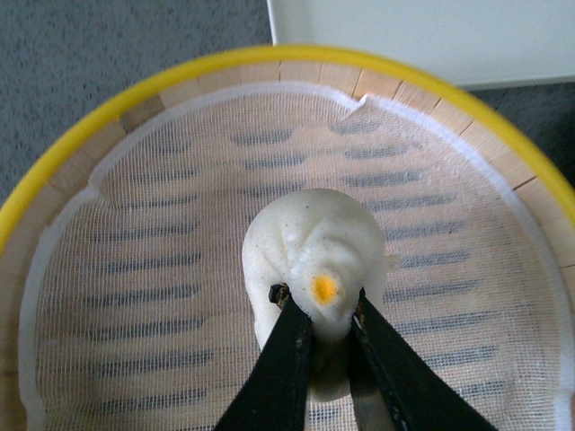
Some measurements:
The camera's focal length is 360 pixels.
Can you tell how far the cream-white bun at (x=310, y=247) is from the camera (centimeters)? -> 8.4 cm.
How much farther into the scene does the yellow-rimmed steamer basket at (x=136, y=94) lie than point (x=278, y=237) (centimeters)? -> 4.6 cm.
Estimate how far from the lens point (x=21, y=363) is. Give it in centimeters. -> 12.2 cm.
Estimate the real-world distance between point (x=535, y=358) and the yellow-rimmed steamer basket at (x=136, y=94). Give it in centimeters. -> 19.0 cm.
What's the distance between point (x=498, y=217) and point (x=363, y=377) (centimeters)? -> 11.9 cm.
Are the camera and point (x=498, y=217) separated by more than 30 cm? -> No.
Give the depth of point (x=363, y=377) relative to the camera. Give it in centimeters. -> 7.5 cm.
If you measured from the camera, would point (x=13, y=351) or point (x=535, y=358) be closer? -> Point (x=13, y=351).
